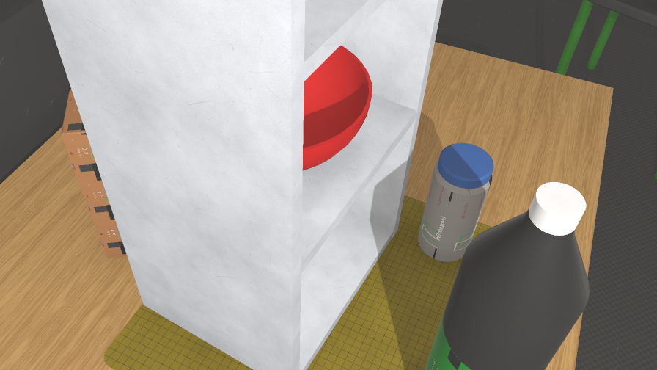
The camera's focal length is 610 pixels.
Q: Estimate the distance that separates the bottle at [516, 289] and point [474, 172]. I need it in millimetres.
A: 243 millimetres
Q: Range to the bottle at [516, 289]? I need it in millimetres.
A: 396 millimetres
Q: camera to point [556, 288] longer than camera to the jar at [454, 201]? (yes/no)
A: no
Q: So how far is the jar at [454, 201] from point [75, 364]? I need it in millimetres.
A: 420 millimetres
